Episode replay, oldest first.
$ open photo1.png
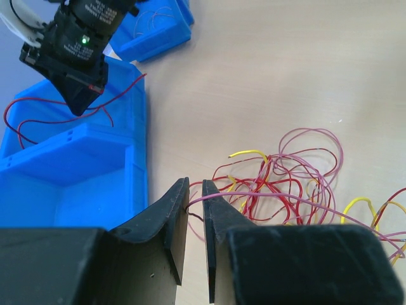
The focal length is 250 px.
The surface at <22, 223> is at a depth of 0.40 metres.
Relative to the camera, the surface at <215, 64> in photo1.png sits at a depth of 0.43 metres.
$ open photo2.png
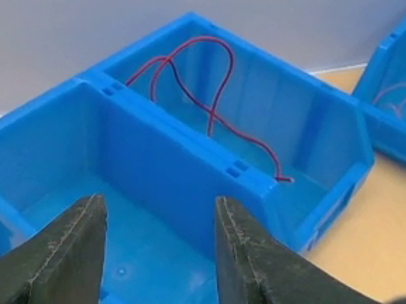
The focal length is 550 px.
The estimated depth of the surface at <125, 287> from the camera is 0.47 metres.
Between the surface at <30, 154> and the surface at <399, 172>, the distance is 0.39 metres.
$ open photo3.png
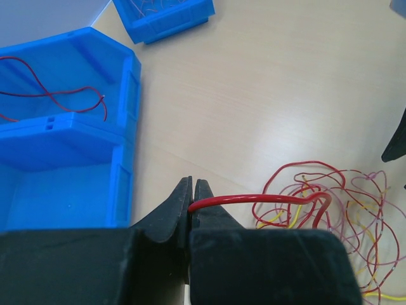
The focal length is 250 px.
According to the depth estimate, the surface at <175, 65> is 0.43 metres from the camera.
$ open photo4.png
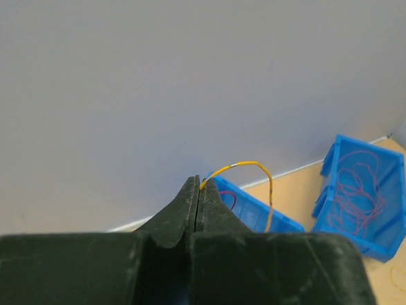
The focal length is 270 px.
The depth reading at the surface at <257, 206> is 0.50 metres.
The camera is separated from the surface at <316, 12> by 0.38 metres.
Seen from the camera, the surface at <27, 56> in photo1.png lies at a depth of 0.29 metres.
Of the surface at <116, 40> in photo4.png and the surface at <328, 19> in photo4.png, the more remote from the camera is the surface at <328, 19> in photo4.png.
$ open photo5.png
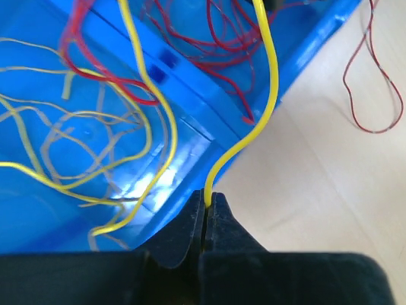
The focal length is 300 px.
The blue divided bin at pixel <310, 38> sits 0.21 metres from the camera.
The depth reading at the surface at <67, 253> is 0.04 metres.
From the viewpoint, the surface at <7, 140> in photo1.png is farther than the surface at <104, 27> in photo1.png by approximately 0.13 metres.
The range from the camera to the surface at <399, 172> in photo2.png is 0.61 metres.
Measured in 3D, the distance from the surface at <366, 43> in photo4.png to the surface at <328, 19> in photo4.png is 0.13 metres.
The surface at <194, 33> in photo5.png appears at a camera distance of 0.27 metres.
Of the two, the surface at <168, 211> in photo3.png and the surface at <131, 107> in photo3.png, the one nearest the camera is the surface at <168, 211> in photo3.png.
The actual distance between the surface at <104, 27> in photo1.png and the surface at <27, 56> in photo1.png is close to 0.10 metres.
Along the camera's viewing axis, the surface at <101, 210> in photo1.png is 0.42 metres out.
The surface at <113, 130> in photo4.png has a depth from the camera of 0.38 metres.
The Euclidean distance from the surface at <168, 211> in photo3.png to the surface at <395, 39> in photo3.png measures 0.43 metres.
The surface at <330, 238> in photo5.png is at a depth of 0.27 metres.
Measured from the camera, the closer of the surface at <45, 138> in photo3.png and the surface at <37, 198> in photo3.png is the surface at <45, 138> in photo3.png.
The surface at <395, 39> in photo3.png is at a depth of 0.35 metres.
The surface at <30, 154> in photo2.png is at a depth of 0.47 metres.
